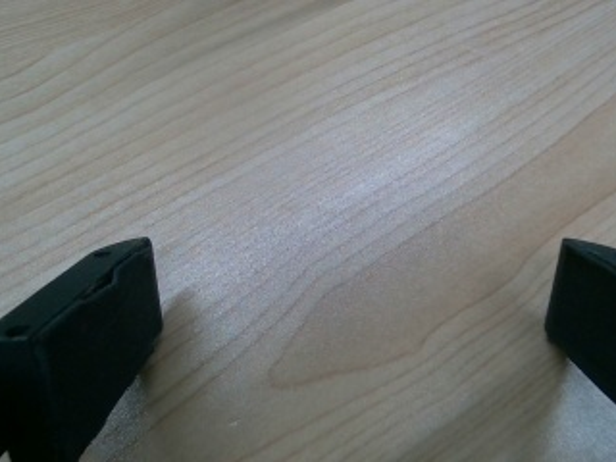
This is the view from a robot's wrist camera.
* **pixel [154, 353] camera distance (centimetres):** 10
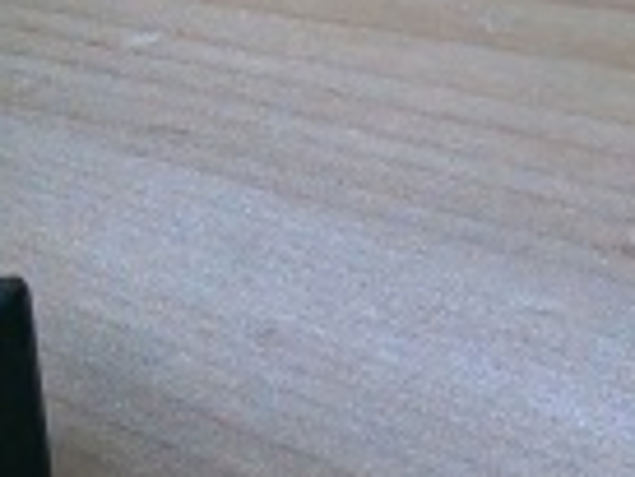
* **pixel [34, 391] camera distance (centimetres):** 9
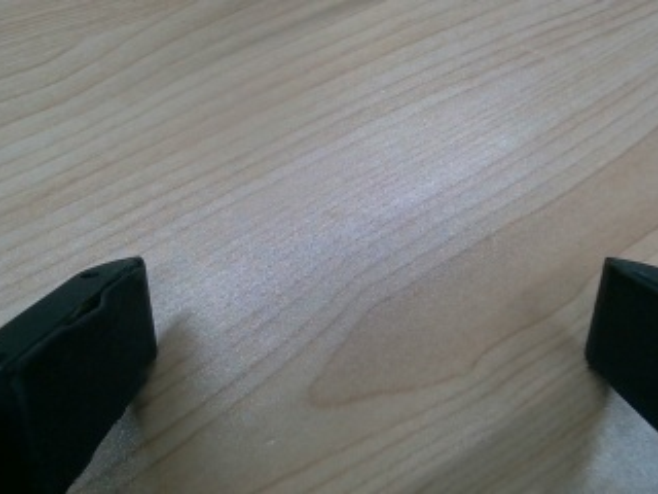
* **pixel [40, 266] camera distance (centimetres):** 10
